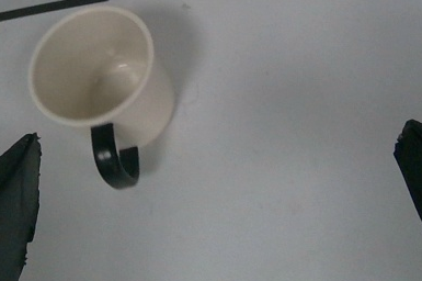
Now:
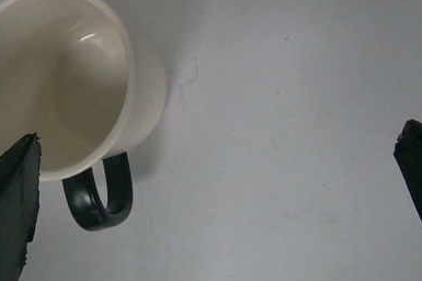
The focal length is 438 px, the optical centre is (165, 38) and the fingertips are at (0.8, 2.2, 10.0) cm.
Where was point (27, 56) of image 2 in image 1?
[76, 68]
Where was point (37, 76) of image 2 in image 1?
[79, 88]
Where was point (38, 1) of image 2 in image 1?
[93, 19]
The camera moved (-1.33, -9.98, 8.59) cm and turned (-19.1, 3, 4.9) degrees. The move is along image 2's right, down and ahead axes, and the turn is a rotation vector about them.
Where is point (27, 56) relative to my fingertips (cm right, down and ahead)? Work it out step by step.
In image 1: (76, 68)
Lens distortion: small
With the camera's turn undone = (76, 68) rotated by (19.1, -3, -4.9) degrees = (45, -72)
Parallax in y = -72 - 56 = -128 px
Pixels from centre = -72 - 38 = -110 px
Depth = (focal length * move down - pixels from centre * move ahead) / parallax = (438 * (-9.98) - (-110) * 8.59) / (-128) = (-4371.24 - (-944.9)) / (-128) = -3426.34 / (-128) = 26.8 cm
Right of the camera = (x - centre x) * depth / focal length = (27 - 165) * 26.8 / 438 = -8.4 cm
Down from the camera = (y - centre y) * depth / focal length = (56 - 38) * 26.8 / 438 = 1.1 cm
From the fingertips = (right, down, depth) - fingertips = (-8.4, 1.1, 26.8) - (0.8, 2.2, 10.0) = (-9.2, -1.1, 16.8) cm
Would closing now pinch that exact spot? no
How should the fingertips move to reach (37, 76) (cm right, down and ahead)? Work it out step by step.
In image 1: (79, 88)
Lens distortion: small
With the camera's turn undone = (79, 88) rotated by (19.1, -3, -4.9) degrees = (52, -51)
Parallax in y = -51 - 76 = -127 px
Pixels from centre = -51 - 38 = -89 px
Depth = (focal length * move down - pixels from centre * move ahead) / parallax = (438 * (-9.98) - (-89) * 8.59) / (-127) = (-4371.24 - (-764.51)) / (-127) = -3606.73 / (-127) = 28.4 cm
Right of the camera = (x - centre x) * depth / focal length = (37 - 165) * 28.4 / 438 = -8.3 cm
Down from the camera = (y - centre y) * depth / focal length = (76 - 38) * 28.4 / 438 = 2.5 cm
From the fingertips = (right, down, depth) - fingertips = (-8.3, 2.5, 28.4) - (0.8, 2.2, 10.0) = (-9.1, 0.3, 18.4) cm
Would closing now pinch that exact spot? no
